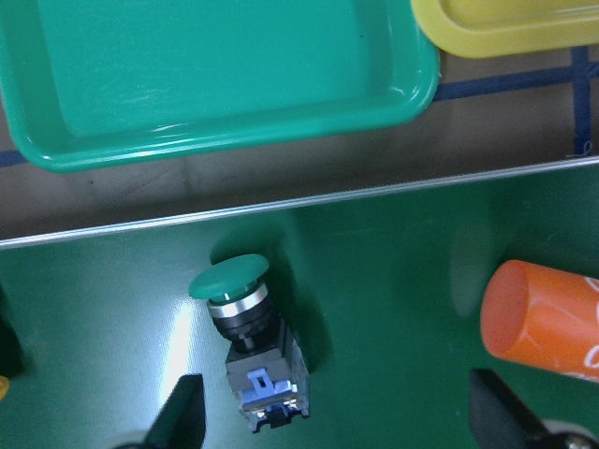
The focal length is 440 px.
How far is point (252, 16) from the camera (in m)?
0.260
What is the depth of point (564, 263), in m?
0.212
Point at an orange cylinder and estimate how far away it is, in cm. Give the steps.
Pixel: (539, 313)
Edge pixels: (534, 366), (557, 270)
Span in the image = √((557 − 534)² + (366 − 270)²) = 99 px
Real span ≈ 4.4 cm
Depth = focal length × real span / span in the image = 440 × 4.4 / 99 = 19.6 cm
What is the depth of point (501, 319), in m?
0.200
